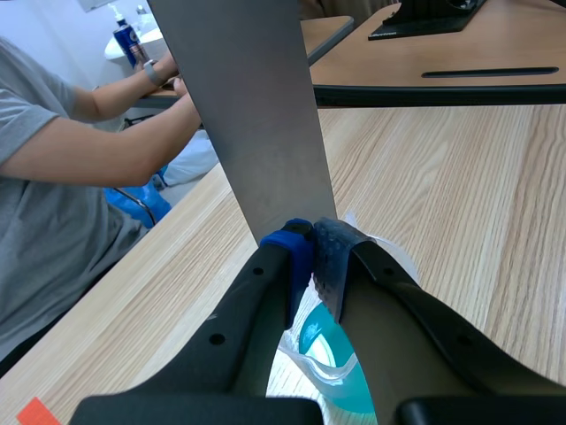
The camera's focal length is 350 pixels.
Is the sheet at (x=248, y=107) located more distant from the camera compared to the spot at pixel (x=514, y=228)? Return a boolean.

False

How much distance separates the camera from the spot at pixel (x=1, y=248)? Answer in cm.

54.2 cm.

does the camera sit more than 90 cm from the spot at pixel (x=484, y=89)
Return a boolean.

False

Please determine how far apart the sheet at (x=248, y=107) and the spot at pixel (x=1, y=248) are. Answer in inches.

24.2 in.

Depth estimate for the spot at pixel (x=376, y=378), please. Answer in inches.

3.6 in.

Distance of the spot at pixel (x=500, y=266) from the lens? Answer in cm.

27.7 cm.

